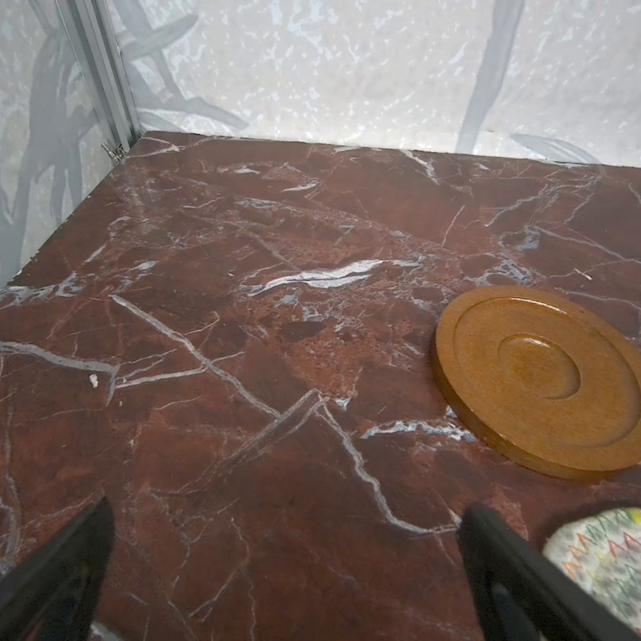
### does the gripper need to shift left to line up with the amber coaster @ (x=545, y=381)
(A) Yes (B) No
(B) No

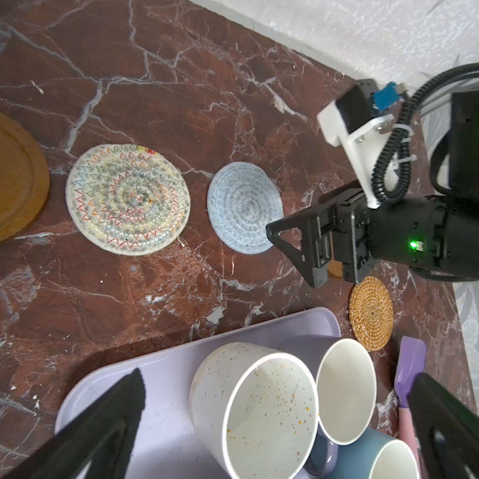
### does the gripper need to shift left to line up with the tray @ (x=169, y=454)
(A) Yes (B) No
(A) Yes

